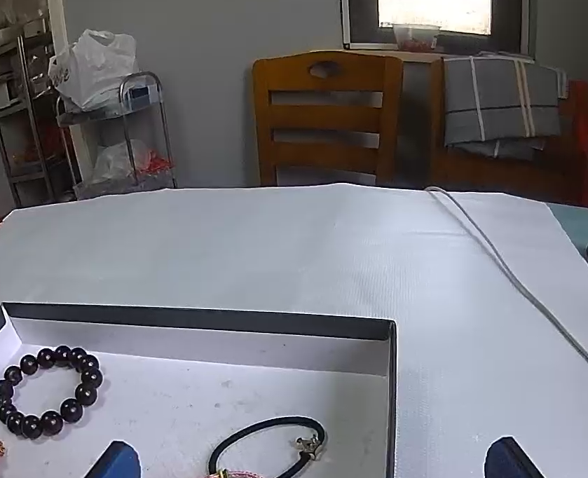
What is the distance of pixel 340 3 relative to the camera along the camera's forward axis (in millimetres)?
1082

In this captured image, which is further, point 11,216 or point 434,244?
point 11,216

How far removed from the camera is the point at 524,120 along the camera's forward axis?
914 millimetres

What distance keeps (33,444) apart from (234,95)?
3.828 ft

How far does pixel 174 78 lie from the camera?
47.65 inches

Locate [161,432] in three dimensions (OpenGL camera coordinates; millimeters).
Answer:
(-75, -104, -214)

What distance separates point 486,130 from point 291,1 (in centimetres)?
62.6

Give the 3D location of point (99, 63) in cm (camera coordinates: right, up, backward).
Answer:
(-51.9, 50.1, -102.7)

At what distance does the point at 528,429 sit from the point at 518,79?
0.96 m

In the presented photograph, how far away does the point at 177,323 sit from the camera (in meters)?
0.26

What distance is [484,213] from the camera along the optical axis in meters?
0.44

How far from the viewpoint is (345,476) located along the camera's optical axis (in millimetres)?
182

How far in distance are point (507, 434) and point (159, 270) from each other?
1.032ft

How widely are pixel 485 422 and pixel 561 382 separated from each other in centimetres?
6.6

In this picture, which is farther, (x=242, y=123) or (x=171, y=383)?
(x=242, y=123)

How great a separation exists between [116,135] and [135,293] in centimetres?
100.2

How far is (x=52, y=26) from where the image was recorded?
48.56 inches

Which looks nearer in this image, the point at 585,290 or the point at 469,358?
the point at 469,358

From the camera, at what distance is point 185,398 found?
237mm

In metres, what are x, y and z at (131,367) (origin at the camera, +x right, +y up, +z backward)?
(-0.109, -0.081, -0.263)

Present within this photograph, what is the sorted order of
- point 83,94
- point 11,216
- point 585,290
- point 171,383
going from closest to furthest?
point 171,383
point 585,290
point 11,216
point 83,94

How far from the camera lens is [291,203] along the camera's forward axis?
1.614 ft

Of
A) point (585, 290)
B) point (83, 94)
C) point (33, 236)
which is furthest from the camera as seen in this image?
point (83, 94)
